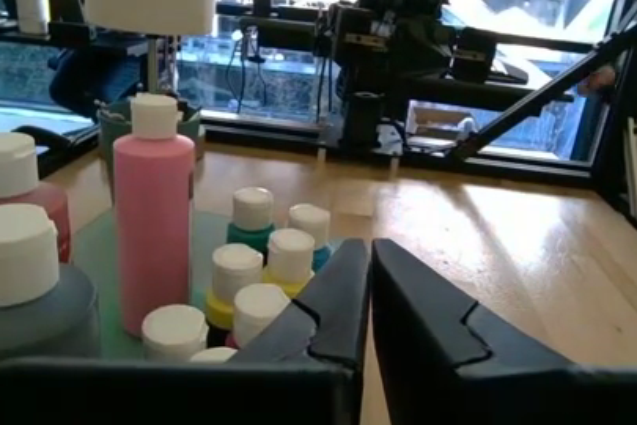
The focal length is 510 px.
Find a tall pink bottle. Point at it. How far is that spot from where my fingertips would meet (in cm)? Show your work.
Where the fingertips would meet: pixel (365, 261), depth ≈ 11.0 cm
Tall pink bottle: pixel (153, 151), depth ≈ 30.5 cm
Ahead = object depth - fingertip depth = 30.5 - 11.0 = 19.5 cm
Right of the fingertips ≈ -10.9 cm
Down from the fingertips ≈ -3.1 cm
Straight-line distance = √(ahead² + right² + down²) = √(19.5² + (-10.9)² + (-3.1)²) = 22.6 cm
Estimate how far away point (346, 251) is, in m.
0.097
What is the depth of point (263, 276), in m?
0.297
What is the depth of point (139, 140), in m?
0.311
